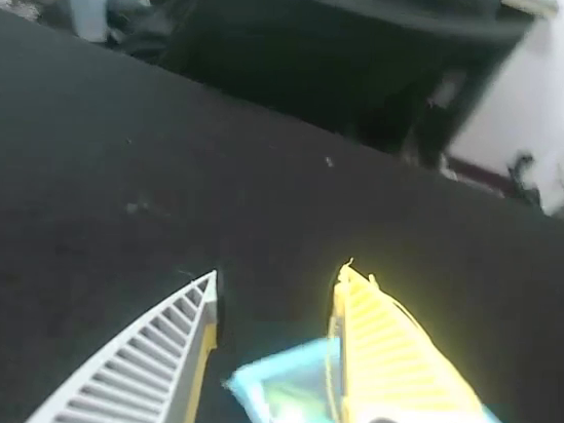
**Question:** Depth estimate for pixel (288, 213), please.
1) 23.2in 2) 46.9in 3) 16.3in 4) 33.0in
**Answer:** 3) 16.3in

**Question:** What is the distance between the camera and pixel (226, 180)?
1) 9.3in 2) 31.0in 3) 17.0in
**Answer:** 3) 17.0in

**Question:** Tell me how far into the scene pixel (146, 126) sits, measured from the camera.
1) 35.4in 2) 68.5in 3) 18.3in
**Answer:** 3) 18.3in

**Question:** For this image, determine the depth of pixel (375, 227).
1) 4.0in 2) 16.9in 3) 34.8in 4) 8.2in
**Answer:** 2) 16.9in

**Question:** Tell me the distance from the camera to pixel (39, 395).
1) 4.5in 2) 2.1in 3) 9.6in
**Answer:** 3) 9.6in

**Question:** Depth of pixel (524, 95) minus depth of pixel (465, 324)?
1) 72.3in 2) 50.1in
**Answer:** 2) 50.1in

**Question:** what's the real distance pixel (146, 126) to pixel (375, 227)
1) 9.6in 2) 30.1in 3) 5.5in 4) 17.0in
**Answer:** 1) 9.6in

